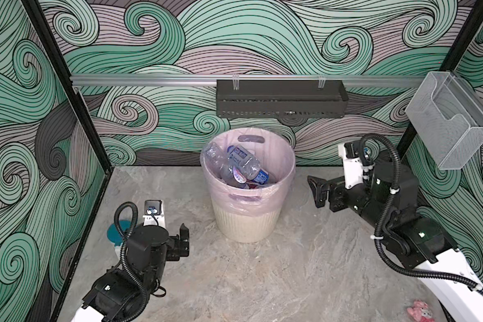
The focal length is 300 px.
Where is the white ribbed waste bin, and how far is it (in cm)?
(235, 225), 92.6 cm
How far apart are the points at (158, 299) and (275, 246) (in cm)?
40.4
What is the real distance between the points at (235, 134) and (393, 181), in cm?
54.6
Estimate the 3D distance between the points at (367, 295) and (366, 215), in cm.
45.5
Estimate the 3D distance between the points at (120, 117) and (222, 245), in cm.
59.8
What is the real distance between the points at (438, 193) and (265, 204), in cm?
63.7
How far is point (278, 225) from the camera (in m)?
1.048
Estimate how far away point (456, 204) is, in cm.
92.4
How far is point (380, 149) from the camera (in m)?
1.217
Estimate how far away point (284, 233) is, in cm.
103.3
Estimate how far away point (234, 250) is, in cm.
98.8
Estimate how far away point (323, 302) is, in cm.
88.5
